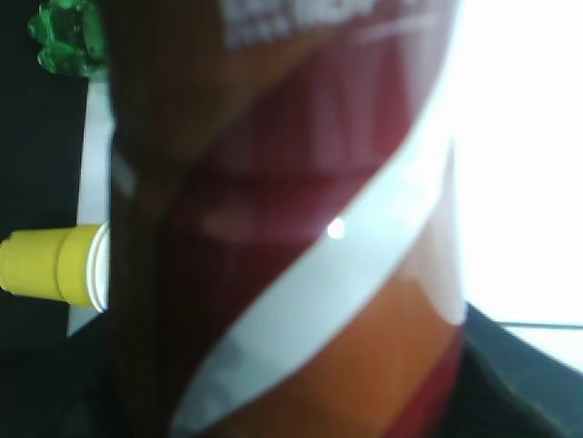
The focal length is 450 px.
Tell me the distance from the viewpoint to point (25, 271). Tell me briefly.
Roughly 35.2 cm from the viewpoint.
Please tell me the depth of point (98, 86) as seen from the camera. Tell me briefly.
47.5 cm, roughly.
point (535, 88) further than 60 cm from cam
No.
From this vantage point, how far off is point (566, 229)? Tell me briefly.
About 41.6 cm from the camera.
